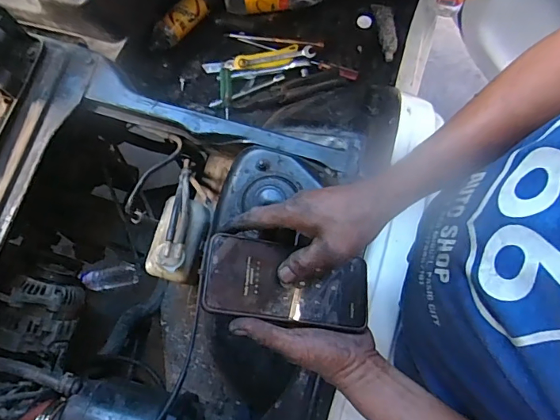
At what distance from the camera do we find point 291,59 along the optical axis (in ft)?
2.879

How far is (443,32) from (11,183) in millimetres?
1435

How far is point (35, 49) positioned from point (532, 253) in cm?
69.3

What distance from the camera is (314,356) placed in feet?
1.335

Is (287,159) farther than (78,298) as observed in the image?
No

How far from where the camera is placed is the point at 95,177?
3.261ft

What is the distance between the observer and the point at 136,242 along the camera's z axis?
896 millimetres

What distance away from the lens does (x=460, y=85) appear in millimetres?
1491

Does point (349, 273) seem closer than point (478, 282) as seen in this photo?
No

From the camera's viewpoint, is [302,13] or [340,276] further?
[302,13]

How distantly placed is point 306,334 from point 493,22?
28.69 inches

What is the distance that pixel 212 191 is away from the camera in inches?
32.31

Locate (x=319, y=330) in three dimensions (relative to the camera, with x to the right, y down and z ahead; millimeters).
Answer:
(38, 117, 429)

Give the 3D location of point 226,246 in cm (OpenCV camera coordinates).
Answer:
(-5.2, 3.6, 43.4)

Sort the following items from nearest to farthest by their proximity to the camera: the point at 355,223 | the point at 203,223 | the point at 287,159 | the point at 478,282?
the point at 478,282
the point at 355,223
the point at 287,159
the point at 203,223

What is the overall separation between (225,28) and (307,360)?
2.426 ft

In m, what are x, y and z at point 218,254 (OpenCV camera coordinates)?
(-0.060, 0.044, 0.428)

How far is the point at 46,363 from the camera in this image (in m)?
0.680

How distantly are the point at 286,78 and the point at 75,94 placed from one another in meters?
0.397

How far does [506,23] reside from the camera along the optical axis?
2.692 feet

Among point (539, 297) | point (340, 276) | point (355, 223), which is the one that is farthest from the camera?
point (340, 276)

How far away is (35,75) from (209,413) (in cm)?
61.4

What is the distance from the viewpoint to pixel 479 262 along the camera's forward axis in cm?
33.9
